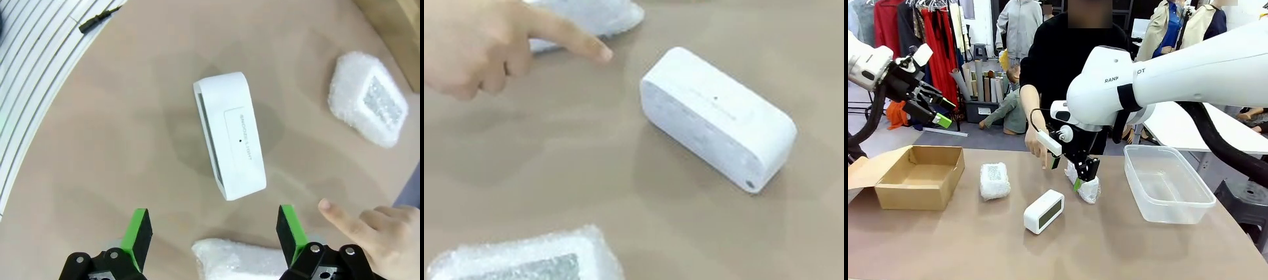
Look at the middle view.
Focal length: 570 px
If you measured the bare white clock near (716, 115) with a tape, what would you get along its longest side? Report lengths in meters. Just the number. 0.137
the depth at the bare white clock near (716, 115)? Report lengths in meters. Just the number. 0.446
